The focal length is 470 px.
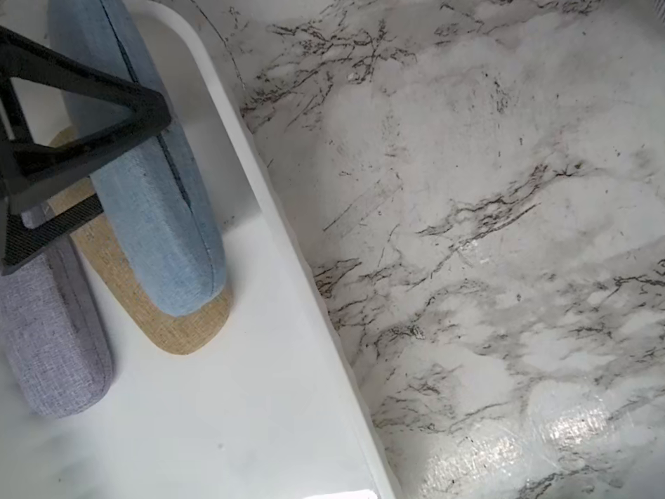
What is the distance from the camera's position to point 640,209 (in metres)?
0.271

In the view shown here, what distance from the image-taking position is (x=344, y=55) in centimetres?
31.5

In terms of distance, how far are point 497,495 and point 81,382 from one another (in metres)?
0.280

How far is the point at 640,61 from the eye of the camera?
0.897 ft

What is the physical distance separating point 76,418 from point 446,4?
14.58 inches

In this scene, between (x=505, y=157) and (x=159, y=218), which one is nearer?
(x=159, y=218)

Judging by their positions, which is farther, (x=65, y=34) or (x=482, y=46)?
(x=482, y=46)

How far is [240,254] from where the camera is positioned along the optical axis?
1.065 feet

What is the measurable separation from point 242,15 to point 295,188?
115 millimetres

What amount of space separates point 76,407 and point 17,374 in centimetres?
4.6

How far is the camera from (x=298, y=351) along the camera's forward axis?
1.025 ft

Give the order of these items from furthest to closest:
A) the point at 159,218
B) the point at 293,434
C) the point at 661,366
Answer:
the point at 293,434
the point at 661,366
the point at 159,218

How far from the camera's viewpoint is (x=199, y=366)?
329mm

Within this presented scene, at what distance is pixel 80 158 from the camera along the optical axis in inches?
7.55

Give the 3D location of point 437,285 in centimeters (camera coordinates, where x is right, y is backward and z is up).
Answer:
(6.7, -29.7, -2.2)

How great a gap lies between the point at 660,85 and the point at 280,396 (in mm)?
288

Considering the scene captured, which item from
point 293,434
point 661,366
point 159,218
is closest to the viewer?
point 159,218

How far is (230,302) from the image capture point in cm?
32.3

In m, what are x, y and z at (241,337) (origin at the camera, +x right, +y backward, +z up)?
(-0.062, -0.322, -0.057)

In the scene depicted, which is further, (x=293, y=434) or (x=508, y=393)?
(x=293, y=434)

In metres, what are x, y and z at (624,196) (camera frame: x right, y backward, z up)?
(0.170, -0.273, 0.028)

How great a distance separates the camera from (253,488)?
317mm

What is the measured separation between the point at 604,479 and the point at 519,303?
0.110m
